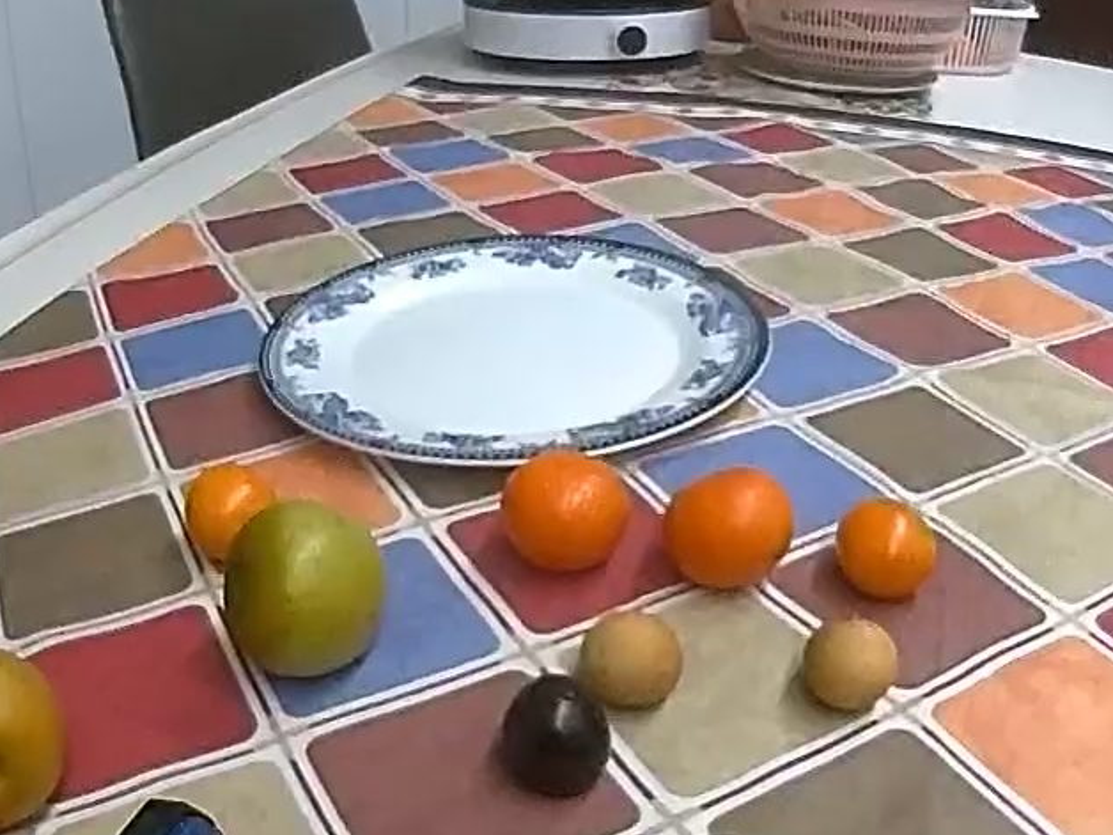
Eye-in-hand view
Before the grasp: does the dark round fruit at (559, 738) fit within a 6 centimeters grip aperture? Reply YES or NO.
YES
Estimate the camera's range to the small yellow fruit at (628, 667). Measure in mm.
about 286 millimeters
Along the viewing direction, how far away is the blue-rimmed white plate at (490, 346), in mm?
about 470 millimeters
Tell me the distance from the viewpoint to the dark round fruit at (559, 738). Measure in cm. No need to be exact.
about 26 centimeters
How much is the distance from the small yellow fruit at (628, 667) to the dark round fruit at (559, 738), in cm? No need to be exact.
about 3 centimeters
